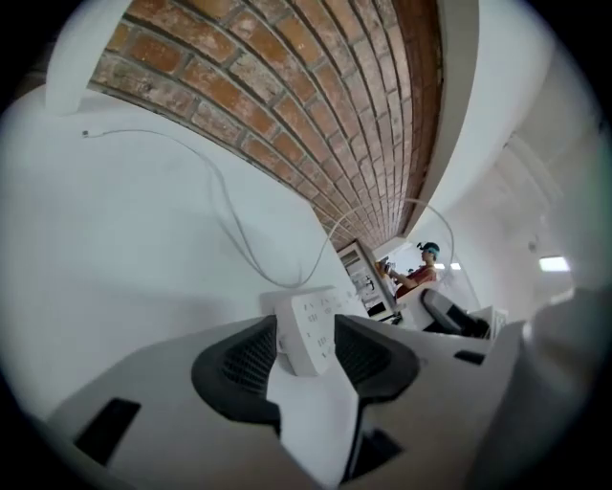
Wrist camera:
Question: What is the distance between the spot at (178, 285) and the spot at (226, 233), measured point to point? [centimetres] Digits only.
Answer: 8.6

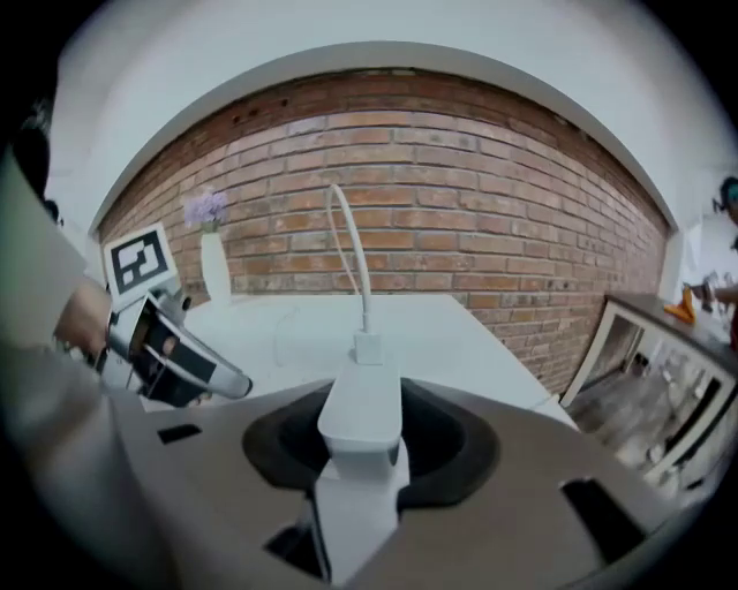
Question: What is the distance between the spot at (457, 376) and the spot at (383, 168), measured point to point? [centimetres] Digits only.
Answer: 49.9

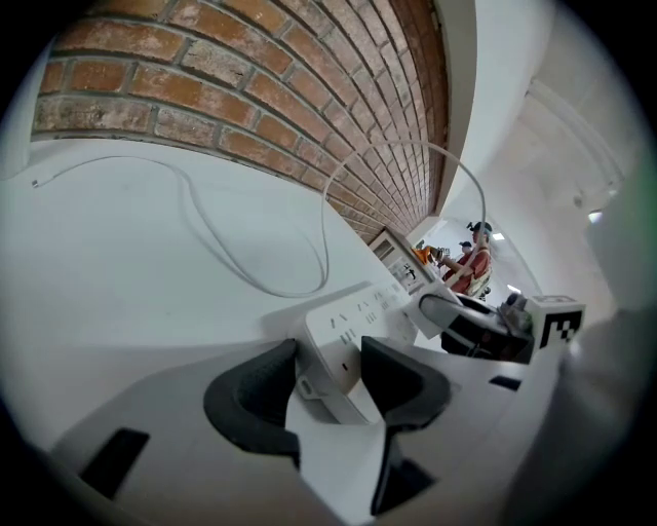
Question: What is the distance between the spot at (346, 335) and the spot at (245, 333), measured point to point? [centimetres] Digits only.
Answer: 6.9

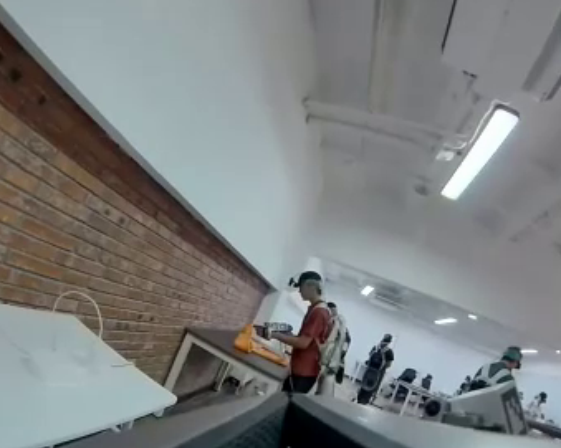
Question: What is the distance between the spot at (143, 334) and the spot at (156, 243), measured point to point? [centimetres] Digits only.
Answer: 55.8

